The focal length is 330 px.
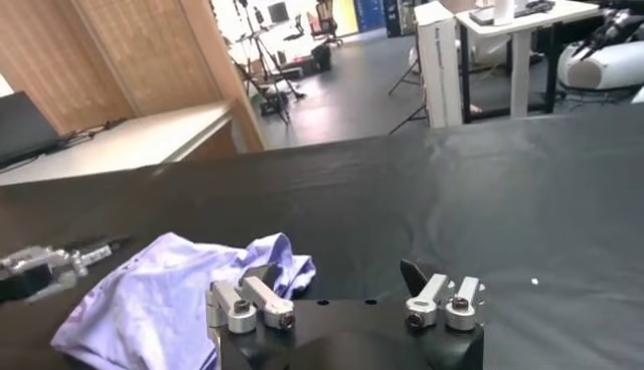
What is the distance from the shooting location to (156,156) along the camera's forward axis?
99.3cm

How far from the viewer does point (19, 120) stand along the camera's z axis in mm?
1341

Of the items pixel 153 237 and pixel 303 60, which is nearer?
pixel 153 237

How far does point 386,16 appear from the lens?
5.951 metres

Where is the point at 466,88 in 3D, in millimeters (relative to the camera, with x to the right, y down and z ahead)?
(1006, -709, 2323)

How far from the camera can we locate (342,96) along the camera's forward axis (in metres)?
3.816

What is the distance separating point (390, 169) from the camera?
0.560 metres

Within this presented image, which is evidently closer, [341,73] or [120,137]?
[120,137]

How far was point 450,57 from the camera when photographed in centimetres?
118.4

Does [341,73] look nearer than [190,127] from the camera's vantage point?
No

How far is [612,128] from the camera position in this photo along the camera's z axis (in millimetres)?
491

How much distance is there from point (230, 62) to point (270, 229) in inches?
35.55

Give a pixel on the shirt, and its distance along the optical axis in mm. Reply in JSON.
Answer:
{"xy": [170, 301], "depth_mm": 357}

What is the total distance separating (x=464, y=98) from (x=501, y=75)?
3.350 feet

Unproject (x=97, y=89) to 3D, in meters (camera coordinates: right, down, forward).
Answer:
(-1.189, -0.522, 1.720)

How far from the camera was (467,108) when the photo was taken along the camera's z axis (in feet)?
7.660

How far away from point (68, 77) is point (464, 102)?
2.396 metres

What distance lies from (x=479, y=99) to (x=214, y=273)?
9.498ft
